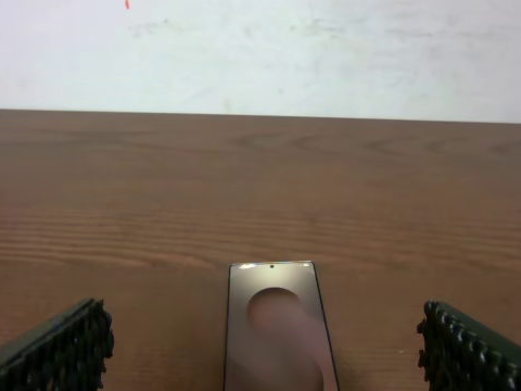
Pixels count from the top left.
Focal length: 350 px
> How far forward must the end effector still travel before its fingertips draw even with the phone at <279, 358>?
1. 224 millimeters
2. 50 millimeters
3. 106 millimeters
3.
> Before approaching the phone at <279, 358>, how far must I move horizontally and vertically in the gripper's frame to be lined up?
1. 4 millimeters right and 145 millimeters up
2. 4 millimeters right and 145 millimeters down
2.
